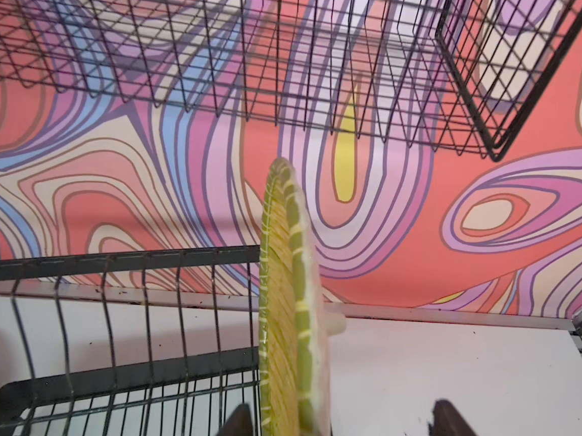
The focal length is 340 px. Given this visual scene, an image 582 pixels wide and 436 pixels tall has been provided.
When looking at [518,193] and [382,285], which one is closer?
[518,193]

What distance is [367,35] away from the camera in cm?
30.5

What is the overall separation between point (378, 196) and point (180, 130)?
0.773 feet

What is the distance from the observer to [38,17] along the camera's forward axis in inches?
13.01

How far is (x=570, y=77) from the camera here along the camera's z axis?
30.1 centimetres

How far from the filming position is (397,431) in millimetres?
396

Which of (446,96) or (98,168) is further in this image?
(98,168)

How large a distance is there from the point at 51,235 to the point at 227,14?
371 mm

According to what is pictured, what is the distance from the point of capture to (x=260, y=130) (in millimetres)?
377

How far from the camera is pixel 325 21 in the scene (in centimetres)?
30.4

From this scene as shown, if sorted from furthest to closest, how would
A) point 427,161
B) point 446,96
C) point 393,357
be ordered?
1. point 393,357
2. point 427,161
3. point 446,96

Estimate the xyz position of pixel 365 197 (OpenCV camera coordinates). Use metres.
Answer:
(0.094, -0.024, 0.417)

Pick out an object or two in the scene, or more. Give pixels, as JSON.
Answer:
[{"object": "yellow plate", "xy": [292, 317]}]

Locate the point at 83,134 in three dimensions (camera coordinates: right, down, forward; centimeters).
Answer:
(-21.8, -8.3, 40.2)

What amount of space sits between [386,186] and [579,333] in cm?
45.0

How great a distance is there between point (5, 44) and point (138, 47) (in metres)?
0.117

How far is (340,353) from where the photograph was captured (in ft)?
1.523

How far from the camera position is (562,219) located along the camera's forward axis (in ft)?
1.330
